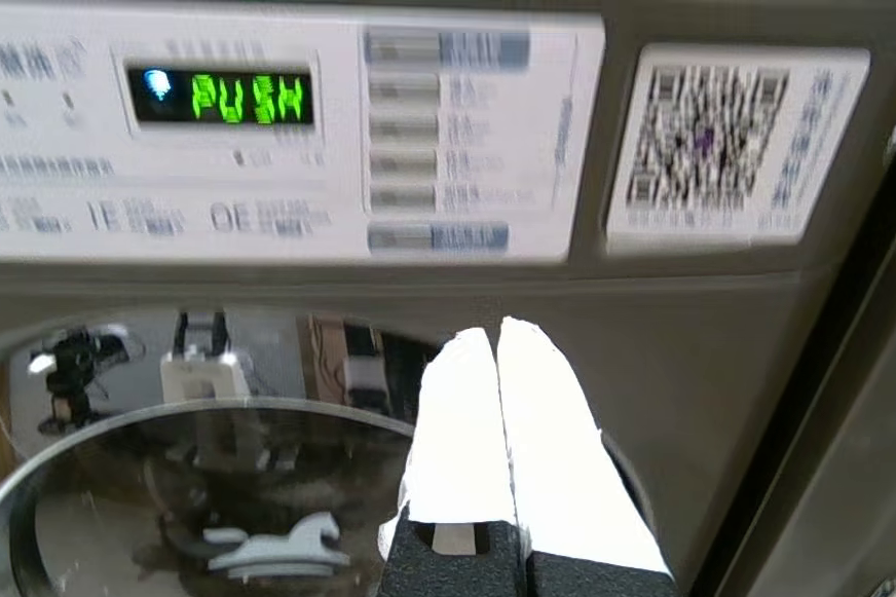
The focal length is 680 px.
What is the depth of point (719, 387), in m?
0.363
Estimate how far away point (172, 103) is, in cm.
26.1
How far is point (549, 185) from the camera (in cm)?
28.4
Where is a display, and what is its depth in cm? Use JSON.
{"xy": [178, 96], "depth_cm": 25.9}
